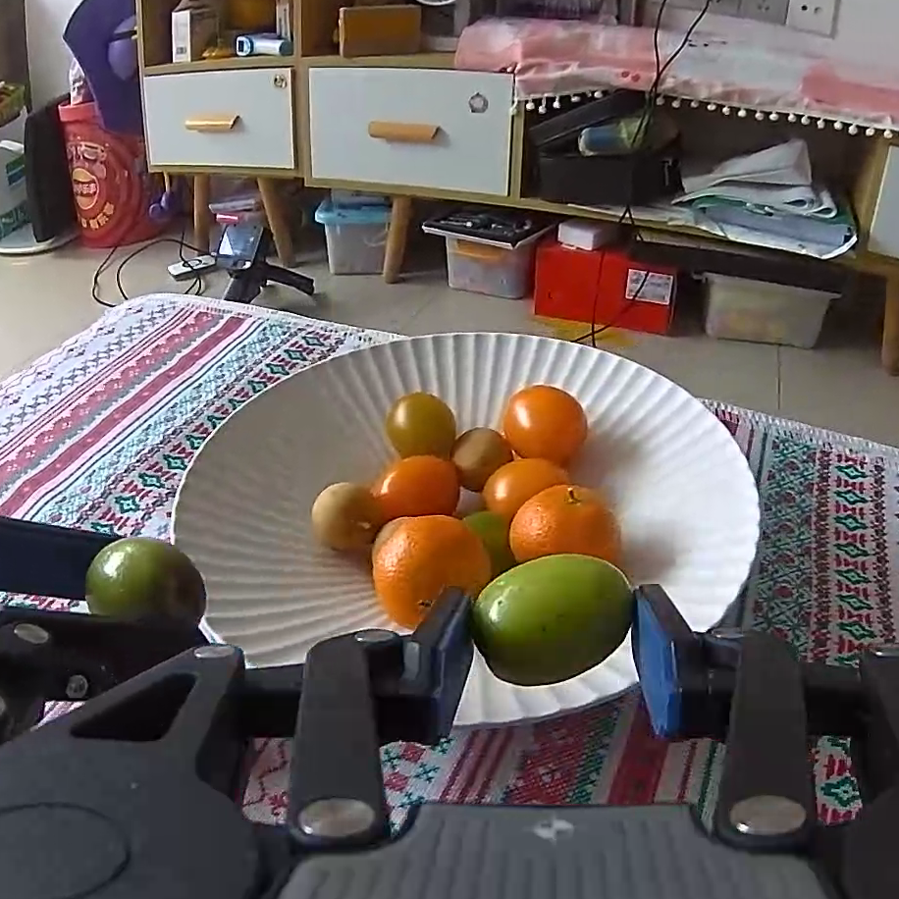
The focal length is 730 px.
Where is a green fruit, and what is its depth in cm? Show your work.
Position in the image: (554, 615)
Edges: (535, 559), (572, 676)
Span in pixels = sqrt((572 - 535)**2 + (676 - 559)**2) = 123 px
True span ~ 2.3 cm
Distance from the camera = focal length * true span / span in pixels = 730 * 2.3 / 123 = 13.7 cm
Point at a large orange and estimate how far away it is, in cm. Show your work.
Position in the image: (434, 554)
Edges: (376, 591), (478, 538)
Span in pixels = sqrt((478 - 376)**2 + (591 - 538)**2) = 115 px
True span ~ 3.6 cm
Distance from the camera = focal length * true span / span in pixels = 730 * 3.6 / 115 = 22.9 cm
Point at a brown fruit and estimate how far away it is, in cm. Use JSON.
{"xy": [483, 451], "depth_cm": 28.7}
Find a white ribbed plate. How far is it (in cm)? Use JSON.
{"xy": [667, 464], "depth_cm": 28.4}
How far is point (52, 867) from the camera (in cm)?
4.1
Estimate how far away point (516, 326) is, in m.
1.154
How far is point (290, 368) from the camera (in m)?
0.389
